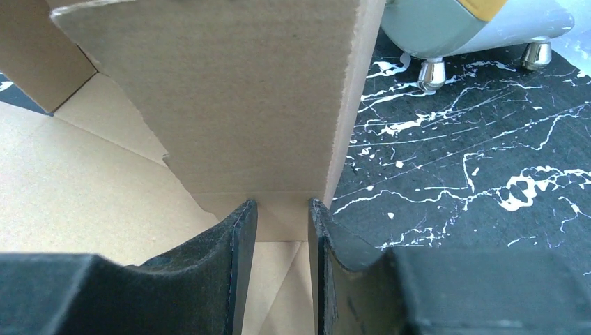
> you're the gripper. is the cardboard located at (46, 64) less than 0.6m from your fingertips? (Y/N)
Y
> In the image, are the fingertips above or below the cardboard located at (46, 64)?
below
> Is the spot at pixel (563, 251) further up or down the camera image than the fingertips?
down
